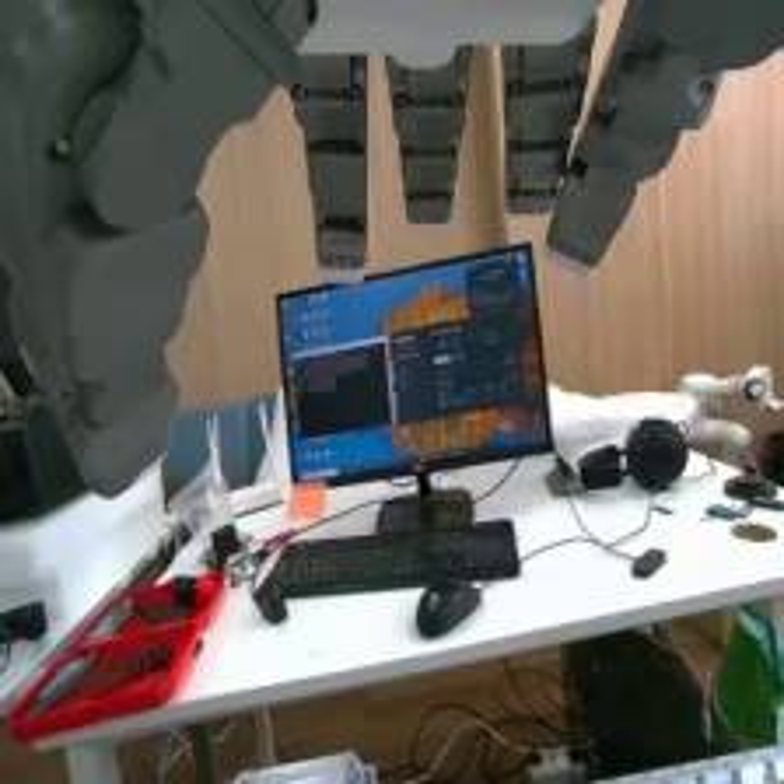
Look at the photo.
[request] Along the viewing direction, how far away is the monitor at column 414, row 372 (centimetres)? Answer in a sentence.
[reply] The monitor at column 414, row 372 appears at a camera distance of 99.6 centimetres.
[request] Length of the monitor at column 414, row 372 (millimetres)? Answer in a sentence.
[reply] From one end to the other, the monitor at column 414, row 372 is roughly 543 millimetres.
